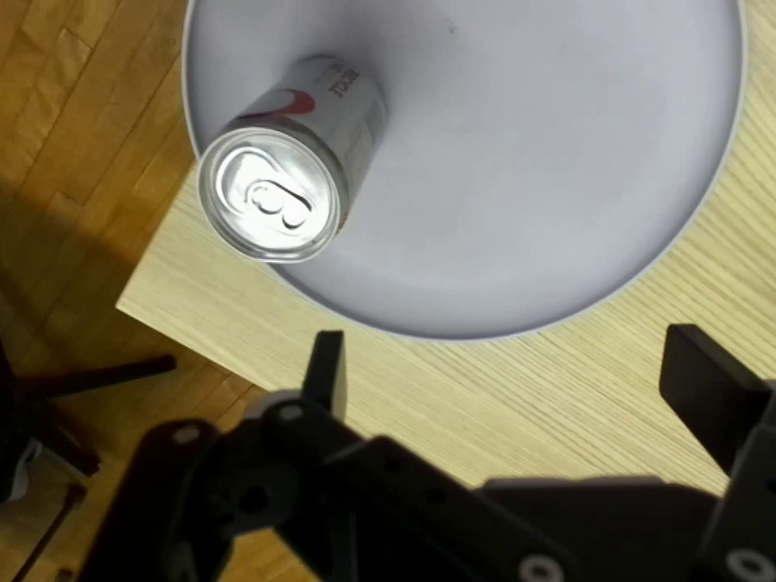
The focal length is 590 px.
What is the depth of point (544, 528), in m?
0.088
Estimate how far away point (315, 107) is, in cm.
23.1
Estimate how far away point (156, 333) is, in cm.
146.8
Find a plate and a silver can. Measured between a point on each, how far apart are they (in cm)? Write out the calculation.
Plate: at (533, 187), depth ≈ 31.2 cm
Silver can: at (302, 153), depth ≈ 20.8 cm
Difference across the image ≈ 10.6 cm
Depth difference = 31.2 - 20.8 = 10.4 cm
Total distance = √(difference across the image² + depth difference²) = √(10.6² + 10.4²) = 14.8 cm
